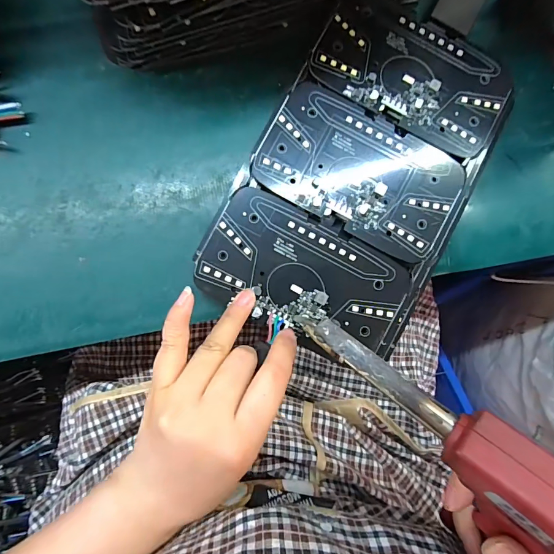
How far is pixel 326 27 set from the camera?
0.792 feet

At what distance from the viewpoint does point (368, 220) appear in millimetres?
233

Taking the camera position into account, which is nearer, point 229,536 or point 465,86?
point 229,536

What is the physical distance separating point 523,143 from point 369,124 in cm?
11.8

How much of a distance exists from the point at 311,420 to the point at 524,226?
23.3 centimetres

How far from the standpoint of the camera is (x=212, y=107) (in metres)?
0.247

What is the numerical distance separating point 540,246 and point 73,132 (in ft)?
1.102

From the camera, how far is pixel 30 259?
0.241 m

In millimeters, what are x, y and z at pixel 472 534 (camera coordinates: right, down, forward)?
(113, 149, 203)

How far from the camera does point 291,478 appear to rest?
283 mm

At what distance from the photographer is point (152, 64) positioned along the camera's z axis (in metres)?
0.241

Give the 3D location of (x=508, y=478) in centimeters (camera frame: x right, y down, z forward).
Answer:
(9.5, 8.3, 14.3)

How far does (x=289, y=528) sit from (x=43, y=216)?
0.241 m

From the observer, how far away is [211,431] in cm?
17.0

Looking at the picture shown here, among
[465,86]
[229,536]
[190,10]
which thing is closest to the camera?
[229,536]

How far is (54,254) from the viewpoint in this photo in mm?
241

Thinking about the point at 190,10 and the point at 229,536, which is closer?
the point at 229,536

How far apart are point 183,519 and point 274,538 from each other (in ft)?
0.186

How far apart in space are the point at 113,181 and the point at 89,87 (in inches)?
2.67

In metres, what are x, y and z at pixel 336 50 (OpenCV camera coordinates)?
(0.040, -0.151, 0.240)

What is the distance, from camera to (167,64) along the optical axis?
9.67 inches

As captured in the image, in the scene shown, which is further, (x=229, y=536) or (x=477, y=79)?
(x=477, y=79)

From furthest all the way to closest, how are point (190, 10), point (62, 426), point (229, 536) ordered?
point (62, 426) > point (190, 10) > point (229, 536)
